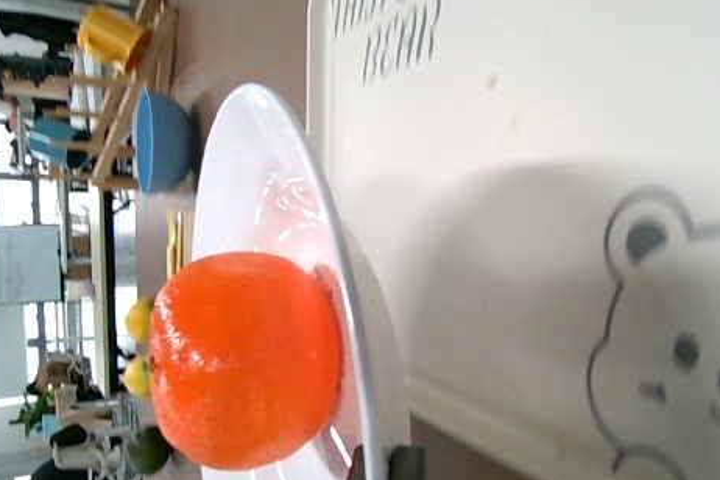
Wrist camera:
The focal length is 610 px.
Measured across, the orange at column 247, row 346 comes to 6 centimeters.
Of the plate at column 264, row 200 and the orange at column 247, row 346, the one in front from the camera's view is the orange.
